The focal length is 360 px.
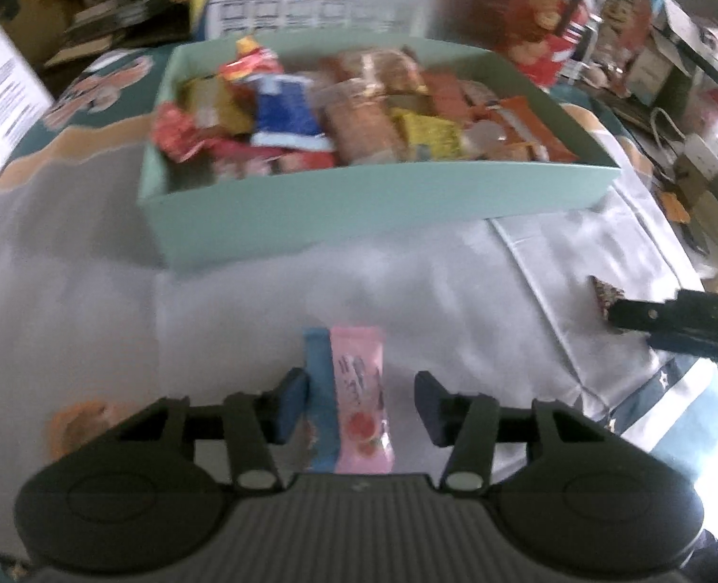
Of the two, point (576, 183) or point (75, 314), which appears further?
point (576, 183)

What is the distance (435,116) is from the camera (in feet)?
1.00

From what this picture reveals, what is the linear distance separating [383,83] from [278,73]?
0.316 feet

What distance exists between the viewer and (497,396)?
0.18m

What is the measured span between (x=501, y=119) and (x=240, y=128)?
24.9 cm

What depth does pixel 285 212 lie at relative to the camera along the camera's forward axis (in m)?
0.19

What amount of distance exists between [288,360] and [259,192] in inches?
3.42

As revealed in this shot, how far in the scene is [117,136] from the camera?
0.25 meters

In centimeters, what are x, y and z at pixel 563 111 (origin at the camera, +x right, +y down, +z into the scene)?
(22.2, -19.5, 30.1)

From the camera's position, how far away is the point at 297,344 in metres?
0.18

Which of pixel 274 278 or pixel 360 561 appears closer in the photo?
pixel 360 561

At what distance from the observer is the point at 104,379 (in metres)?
0.15

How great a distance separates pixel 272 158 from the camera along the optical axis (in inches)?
8.27

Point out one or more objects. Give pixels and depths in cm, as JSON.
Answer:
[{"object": "green box", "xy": [356, 196], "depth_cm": 19.5}, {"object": "pink packet", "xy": [363, 406], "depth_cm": 14.3}, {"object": "pale grey cloth", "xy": [451, 281], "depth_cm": 22.2}, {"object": "blue packet", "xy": [320, 396], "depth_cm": 14.5}]

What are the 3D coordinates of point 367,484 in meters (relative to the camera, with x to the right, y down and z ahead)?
(0.002, 0.036, 0.060)

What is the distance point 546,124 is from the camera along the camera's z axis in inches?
12.89

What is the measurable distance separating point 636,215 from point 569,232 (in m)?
0.16

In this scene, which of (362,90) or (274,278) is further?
(362,90)
